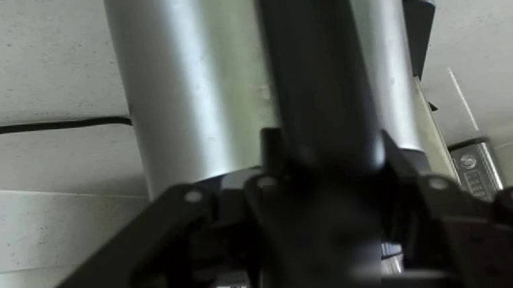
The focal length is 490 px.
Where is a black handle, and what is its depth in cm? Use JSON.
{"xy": [306, 13], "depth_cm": 14.5}
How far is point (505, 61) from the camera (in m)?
0.625
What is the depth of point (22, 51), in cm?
33.8
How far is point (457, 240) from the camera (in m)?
0.096
